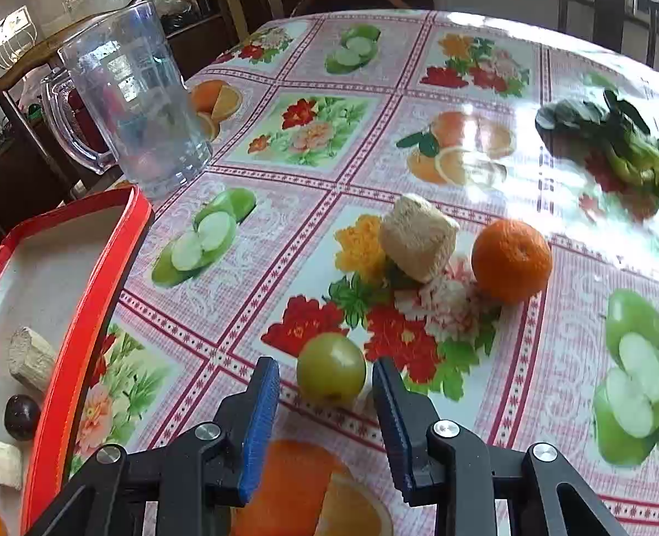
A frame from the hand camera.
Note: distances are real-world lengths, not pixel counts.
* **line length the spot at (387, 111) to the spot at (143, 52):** 188 mm
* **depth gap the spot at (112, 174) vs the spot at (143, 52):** 142 mm
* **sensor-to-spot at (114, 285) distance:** 174 mm
